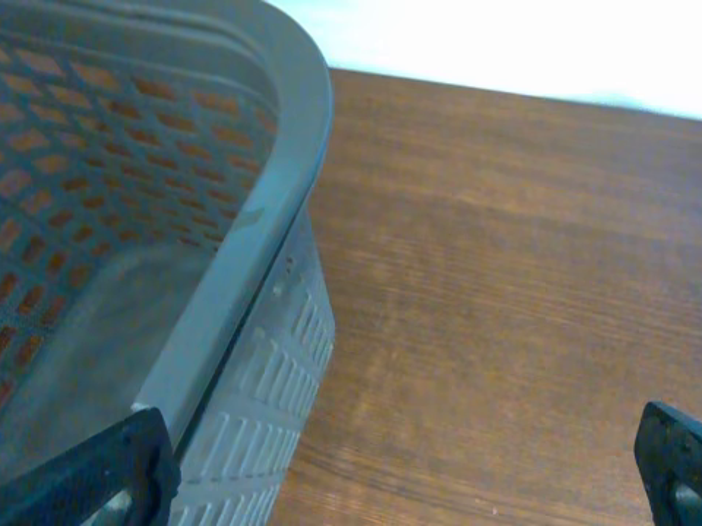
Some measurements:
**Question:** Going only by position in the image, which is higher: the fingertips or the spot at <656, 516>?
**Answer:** The fingertips are higher in the image.

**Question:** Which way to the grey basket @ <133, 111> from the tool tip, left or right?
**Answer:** Left, judging by the image.

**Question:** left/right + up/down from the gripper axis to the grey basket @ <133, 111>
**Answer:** You'd move 6.1 inches to the left and 1.3 inches up.

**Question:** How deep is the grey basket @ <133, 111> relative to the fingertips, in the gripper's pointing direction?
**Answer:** 8.1 inches or so.

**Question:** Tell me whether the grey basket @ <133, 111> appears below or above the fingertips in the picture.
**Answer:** In the picture, the grey basket @ <133, 111> is above the fingertips.

